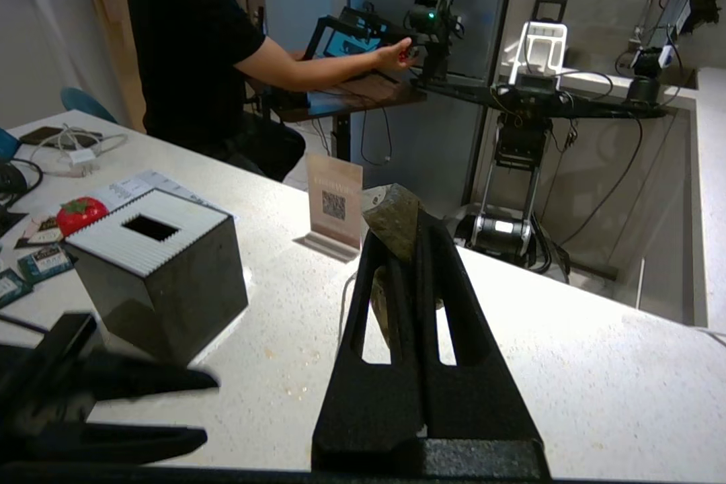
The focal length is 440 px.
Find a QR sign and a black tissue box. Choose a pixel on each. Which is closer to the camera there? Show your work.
QR sign: at (335, 201), depth ≈ 66.9 cm
Black tissue box: at (154, 276), depth ≈ 44.0 cm
Comparison: 44.0 < 66.9
Closer to the camera: black tissue box
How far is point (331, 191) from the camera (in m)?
0.664
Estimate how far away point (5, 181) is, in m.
0.835
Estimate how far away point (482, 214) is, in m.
1.542
